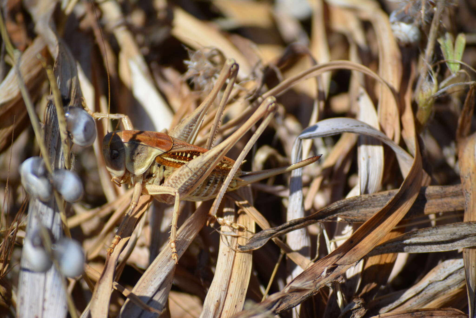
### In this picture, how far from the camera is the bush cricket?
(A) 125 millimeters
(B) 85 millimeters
(B)

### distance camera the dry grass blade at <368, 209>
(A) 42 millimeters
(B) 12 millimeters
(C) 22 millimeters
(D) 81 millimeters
(D)

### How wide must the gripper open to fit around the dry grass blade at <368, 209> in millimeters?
5 millimeters.

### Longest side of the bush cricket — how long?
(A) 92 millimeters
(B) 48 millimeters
(B)

